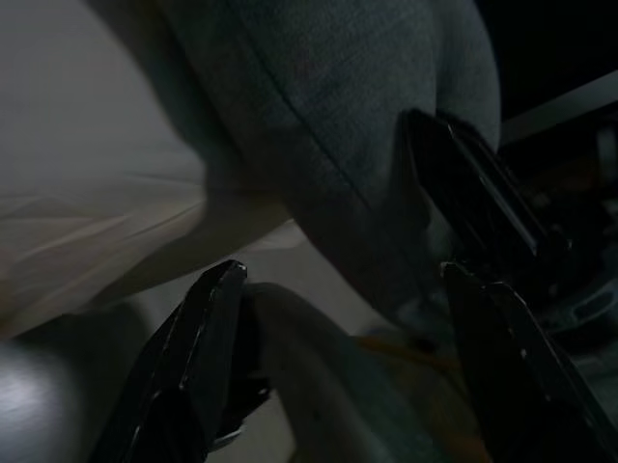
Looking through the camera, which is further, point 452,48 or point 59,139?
point 452,48

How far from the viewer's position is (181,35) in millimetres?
177

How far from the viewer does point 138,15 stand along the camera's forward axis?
178mm

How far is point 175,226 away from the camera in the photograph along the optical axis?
21.2cm

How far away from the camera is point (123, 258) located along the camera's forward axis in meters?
0.214

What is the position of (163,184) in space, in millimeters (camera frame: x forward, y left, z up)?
(184, 69, 21)

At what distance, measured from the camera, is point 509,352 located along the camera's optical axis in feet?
0.245

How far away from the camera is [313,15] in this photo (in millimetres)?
145

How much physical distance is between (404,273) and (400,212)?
33mm

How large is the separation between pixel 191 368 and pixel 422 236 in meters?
0.142

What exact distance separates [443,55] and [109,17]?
0.153 metres

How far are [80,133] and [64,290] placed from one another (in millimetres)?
102

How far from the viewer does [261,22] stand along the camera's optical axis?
0.488 ft

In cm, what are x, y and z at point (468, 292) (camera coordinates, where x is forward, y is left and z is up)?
(9.3, -3.8, -1.5)

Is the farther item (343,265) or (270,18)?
(343,265)

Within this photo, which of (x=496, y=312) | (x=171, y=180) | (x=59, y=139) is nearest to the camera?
(x=496, y=312)

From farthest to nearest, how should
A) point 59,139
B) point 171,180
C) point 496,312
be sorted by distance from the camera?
point 171,180 → point 59,139 → point 496,312

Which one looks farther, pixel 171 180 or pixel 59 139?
pixel 171 180

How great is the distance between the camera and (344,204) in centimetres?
18.4

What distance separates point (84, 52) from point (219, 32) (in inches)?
2.16

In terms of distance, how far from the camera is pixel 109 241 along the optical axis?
18.6cm

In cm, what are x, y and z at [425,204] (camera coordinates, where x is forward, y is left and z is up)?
(18.5, -5.4, 1.2)

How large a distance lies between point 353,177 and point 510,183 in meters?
0.064
